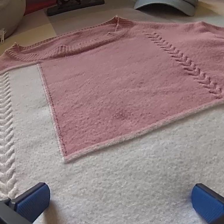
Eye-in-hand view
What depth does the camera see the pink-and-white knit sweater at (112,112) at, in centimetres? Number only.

21.0

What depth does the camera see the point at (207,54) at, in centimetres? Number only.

28.1

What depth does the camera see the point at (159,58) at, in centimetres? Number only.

28.1

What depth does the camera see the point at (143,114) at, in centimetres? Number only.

20.4

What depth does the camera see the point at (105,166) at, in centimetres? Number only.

16.3

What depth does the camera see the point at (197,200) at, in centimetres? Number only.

12.3

